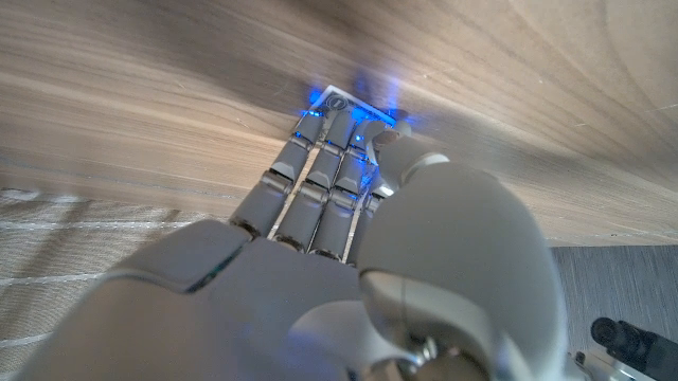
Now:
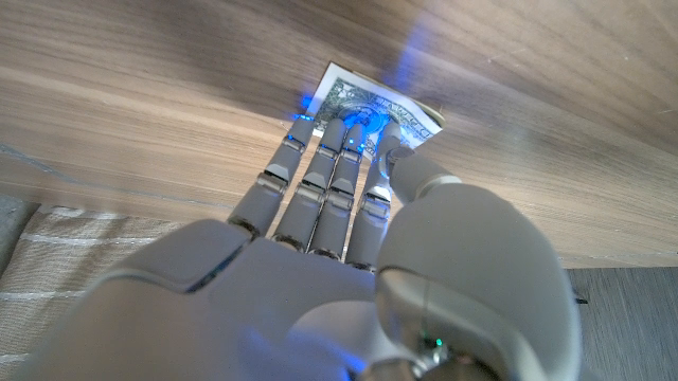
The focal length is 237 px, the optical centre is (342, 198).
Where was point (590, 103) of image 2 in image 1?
[518, 115]
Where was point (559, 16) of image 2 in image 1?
[479, 44]
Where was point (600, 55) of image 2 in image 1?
[518, 78]
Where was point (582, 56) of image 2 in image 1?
[504, 78]
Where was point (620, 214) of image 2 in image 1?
[560, 204]
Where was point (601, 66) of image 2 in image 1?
[521, 86]
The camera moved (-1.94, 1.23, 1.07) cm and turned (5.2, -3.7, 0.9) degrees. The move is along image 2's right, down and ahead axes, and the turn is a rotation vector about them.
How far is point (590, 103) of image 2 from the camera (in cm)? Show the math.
In image 1: (518, 115)
Lens distortion: small
With the camera's turn undone = (518, 115) rotated by (-5.2, 3.7, -0.9) degrees = (536, 132)
Shift in x = 536 - 590 = -54 px
Pixels from centre = 536 - 342 = 194 px
Depth = (focal length * move right - pixels from centre * move ahead) / shift = (237 * (-1.94) - 194 * 1.07) / (-54) = (-459.78 - 207.58) / (-54) = -667.36 / (-54) = 12.4 cm
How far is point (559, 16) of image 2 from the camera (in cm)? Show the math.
In image 1: (479, 44)
Lens distortion: small, but non-square pixels can throw off triangulation
Estimated depth ~ 8.9 cm
